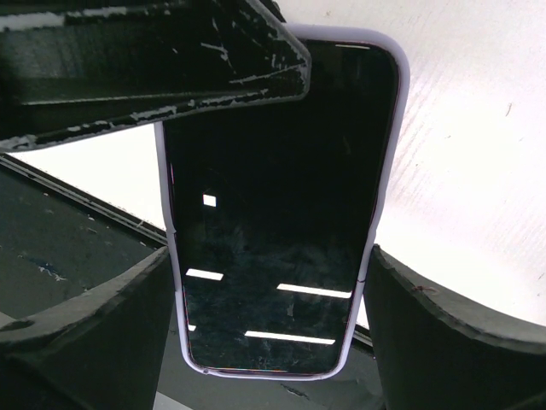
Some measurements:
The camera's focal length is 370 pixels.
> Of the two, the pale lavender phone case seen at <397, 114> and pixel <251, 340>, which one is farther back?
pixel <251, 340>
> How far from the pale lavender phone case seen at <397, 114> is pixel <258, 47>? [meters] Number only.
0.053
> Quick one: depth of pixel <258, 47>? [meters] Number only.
0.094
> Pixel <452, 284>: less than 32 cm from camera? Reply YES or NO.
YES
